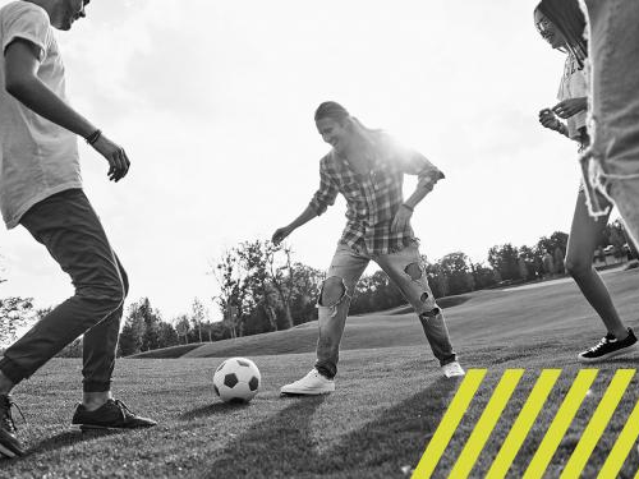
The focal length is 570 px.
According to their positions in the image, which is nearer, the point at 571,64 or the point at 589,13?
the point at 589,13

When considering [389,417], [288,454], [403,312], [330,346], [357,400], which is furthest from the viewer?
[403,312]

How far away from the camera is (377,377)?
6854 mm

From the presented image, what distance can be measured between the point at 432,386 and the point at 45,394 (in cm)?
498

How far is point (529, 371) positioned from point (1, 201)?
394 centimetres

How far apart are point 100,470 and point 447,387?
255cm

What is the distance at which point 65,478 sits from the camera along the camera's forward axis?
97.2 inches

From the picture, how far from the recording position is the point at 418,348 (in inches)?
580

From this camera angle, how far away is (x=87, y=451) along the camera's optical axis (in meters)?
2.96

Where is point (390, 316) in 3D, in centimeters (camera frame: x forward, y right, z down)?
(4483, 572, 612)

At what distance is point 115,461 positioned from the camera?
8.91 feet

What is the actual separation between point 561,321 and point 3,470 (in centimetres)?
2241

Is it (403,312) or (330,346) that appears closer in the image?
(330,346)

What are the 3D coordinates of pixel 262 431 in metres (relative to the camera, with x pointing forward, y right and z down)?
(3.23, -0.31, 1.08)

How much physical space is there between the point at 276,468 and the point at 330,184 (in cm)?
420

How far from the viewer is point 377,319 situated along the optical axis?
127 feet

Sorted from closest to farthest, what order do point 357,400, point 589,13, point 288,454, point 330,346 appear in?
point 589,13, point 288,454, point 357,400, point 330,346

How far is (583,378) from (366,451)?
5.60ft

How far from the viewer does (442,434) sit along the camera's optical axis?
2449 millimetres

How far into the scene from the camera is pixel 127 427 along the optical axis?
370cm

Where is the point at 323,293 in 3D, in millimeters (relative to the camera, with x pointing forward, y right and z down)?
(5695, 55, 540)

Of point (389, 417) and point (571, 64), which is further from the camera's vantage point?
point (571, 64)

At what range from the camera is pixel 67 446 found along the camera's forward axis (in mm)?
3165
